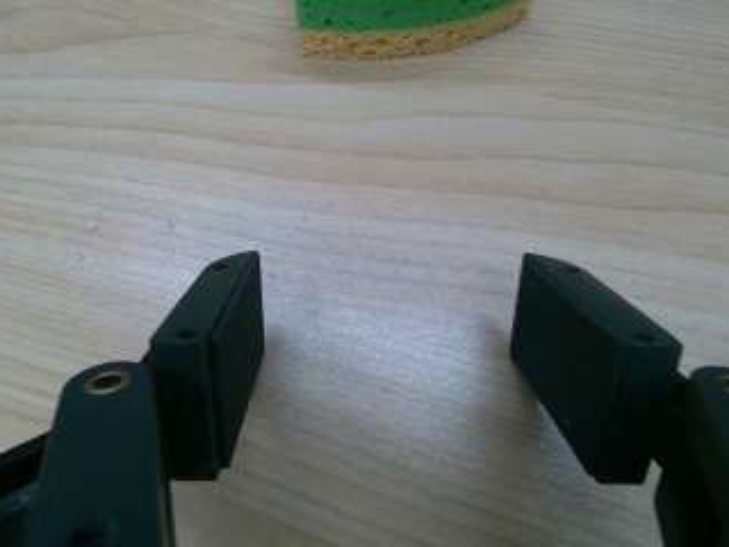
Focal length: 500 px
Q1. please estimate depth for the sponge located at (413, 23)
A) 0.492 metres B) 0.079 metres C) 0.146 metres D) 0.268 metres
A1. C

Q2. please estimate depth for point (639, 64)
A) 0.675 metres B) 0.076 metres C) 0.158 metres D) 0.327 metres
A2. C

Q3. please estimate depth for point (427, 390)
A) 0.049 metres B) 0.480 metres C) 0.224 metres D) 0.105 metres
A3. D

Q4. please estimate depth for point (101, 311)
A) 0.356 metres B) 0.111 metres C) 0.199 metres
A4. B

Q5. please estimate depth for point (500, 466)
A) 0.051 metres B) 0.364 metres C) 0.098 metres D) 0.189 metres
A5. C

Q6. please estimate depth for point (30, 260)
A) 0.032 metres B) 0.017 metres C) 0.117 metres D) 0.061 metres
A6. C

